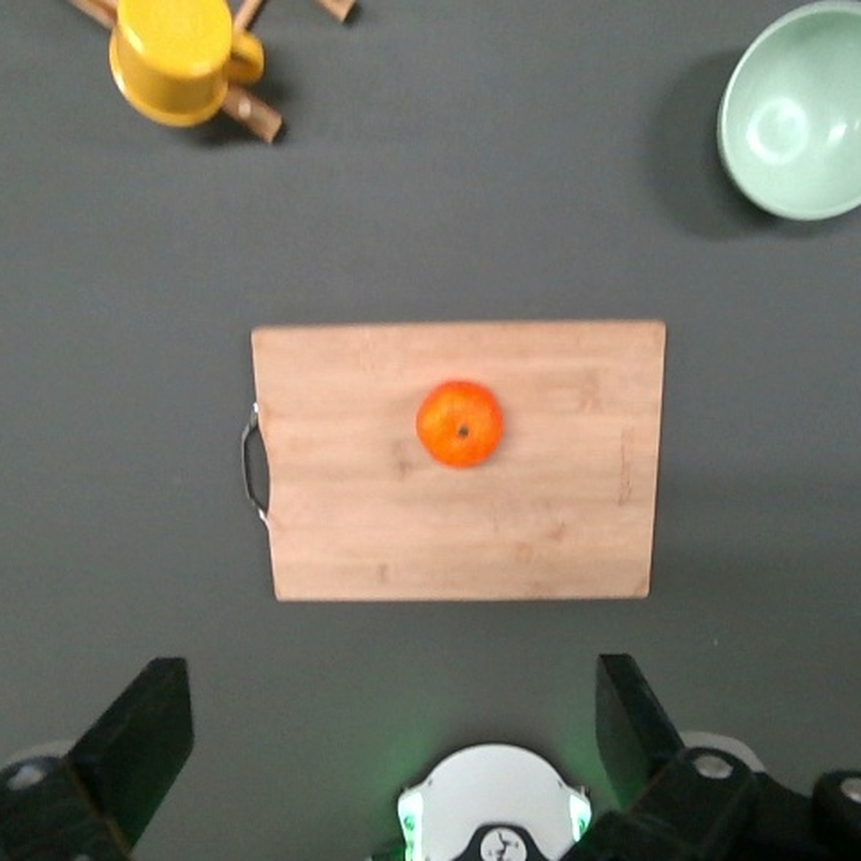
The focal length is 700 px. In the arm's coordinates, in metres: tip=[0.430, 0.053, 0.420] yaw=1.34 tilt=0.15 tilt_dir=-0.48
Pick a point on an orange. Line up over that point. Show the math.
Orange: pixel (460, 413)
Going straight down, the gripper lands at: (443, 410)
Error right in the image: about 0.013 m
Error up in the image: about -0.002 m
Image right, in the arm's axes = (cos(yaw), sin(yaw)) = (cos(1.34), sin(1.34)) = (0.229, 0.973)
Image up, in the arm's axes = (-sin(yaw), cos(yaw)) = (-0.973, 0.229)
Move = error right * image right + error up * image up = 0.013 * (0.229, 0.973) + (-0.002) * (-0.973, 0.229) = (0.005, 0.012) m
Target = tip + move = (0.430, 0.053) + (0.005, 0.012) = (0.435, 0.065) m
Length of the move = sqrt(0.005^2 + 0.012^2) = 0.013 m
Lined up to begin with (within 0.02 m)? 0.013 < 0.02, so yes
